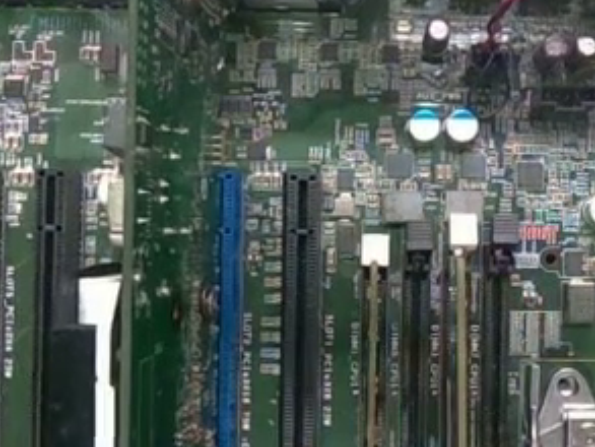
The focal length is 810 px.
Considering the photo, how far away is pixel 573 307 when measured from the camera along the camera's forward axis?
0.193 m

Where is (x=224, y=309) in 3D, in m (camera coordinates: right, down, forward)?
(-0.017, 0.021, 0.199)

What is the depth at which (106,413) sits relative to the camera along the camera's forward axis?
14.0cm

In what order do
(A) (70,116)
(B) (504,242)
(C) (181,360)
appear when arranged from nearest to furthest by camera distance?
(C) (181,360), (B) (504,242), (A) (70,116)

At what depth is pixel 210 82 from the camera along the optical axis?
0.610 ft

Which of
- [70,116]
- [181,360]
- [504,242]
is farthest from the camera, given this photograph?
[70,116]

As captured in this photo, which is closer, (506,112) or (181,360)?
(181,360)

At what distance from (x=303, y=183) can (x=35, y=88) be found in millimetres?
74

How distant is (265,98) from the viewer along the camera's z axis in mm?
210

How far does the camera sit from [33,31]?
0.714 ft

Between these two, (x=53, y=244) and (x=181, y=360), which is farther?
(x=53, y=244)

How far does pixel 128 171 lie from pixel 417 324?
0.300 ft

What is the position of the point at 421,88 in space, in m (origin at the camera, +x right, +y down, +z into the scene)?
(0.032, -0.035, 0.205)

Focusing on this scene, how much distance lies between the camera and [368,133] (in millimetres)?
206

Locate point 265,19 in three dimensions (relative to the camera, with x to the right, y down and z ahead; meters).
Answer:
(-0.008, -0.053, 0.211)

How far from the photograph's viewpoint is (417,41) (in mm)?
206

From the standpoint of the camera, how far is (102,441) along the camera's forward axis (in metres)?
0.140

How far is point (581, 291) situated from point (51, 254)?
13.2cm

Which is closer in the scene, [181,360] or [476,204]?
[181,360]

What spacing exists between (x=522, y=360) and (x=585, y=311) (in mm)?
21

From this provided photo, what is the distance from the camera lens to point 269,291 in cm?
20.8

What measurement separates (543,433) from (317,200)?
0.082m

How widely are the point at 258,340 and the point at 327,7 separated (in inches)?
3.42
